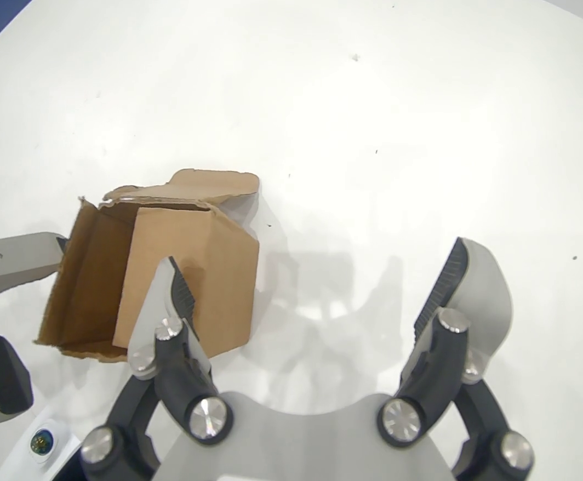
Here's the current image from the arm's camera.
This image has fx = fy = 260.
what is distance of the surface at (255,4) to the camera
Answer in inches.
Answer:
12
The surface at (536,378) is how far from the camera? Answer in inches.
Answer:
7
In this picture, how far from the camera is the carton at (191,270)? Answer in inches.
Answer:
6
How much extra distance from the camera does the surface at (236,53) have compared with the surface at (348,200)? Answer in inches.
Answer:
2
